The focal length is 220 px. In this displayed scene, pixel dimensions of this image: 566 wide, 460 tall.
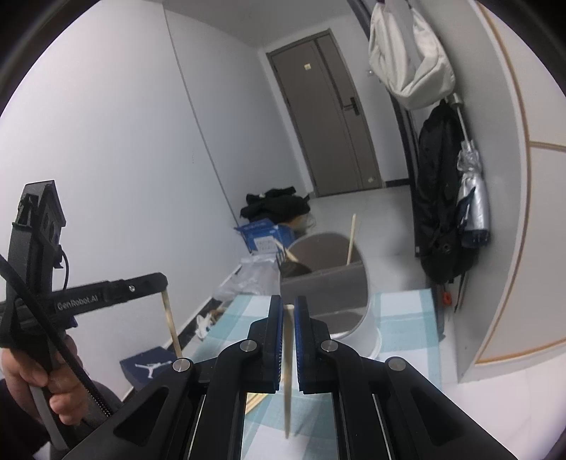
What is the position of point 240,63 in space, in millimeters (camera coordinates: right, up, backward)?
(-507, 1862, -1630)

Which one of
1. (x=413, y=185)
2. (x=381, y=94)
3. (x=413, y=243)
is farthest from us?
(x=381, y=94)

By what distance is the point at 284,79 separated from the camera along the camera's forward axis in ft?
6.794

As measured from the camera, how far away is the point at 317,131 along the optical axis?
7.540 feet

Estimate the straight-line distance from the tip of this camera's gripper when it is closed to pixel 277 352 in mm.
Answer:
51

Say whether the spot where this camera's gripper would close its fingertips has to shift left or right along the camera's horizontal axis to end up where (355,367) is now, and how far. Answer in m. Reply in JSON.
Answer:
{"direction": "right", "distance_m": 0.021}

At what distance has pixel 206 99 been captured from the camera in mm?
1275

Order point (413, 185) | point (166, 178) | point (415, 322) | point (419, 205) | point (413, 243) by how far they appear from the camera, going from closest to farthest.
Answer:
1. point (415, 322)
2. point (419, 205)
3. point (413, 185)
4. point (166, 178)
5. point (413, 243)

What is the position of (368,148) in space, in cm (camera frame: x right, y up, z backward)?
(88.0, 106.9, -216.3)

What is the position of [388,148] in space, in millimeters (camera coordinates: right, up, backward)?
(1090, 1055, -2057)

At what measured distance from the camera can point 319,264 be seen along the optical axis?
28.5cm

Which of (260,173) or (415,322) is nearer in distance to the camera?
(415,322)

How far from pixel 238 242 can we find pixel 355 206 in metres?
1.187

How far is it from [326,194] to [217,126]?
165.7 cm

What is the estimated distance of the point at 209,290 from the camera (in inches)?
48.49

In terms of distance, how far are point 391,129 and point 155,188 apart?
2.243 m

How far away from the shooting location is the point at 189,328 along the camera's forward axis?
1.054 metres

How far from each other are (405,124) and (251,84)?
5.815ft

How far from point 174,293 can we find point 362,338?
1062 mm

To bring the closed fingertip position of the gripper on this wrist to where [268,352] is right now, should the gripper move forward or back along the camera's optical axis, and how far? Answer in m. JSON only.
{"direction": "back", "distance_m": 0.052}

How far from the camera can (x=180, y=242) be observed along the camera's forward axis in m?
1.097

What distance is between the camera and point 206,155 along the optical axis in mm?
1299

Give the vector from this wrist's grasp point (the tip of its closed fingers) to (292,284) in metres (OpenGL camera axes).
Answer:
(0.002, -0.014, -0.143)

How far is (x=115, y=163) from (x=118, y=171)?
45 mm

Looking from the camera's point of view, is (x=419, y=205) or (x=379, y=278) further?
(x=379, y=278)

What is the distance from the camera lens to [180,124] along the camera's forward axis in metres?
1.095

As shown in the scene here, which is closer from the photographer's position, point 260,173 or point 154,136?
point 154,136
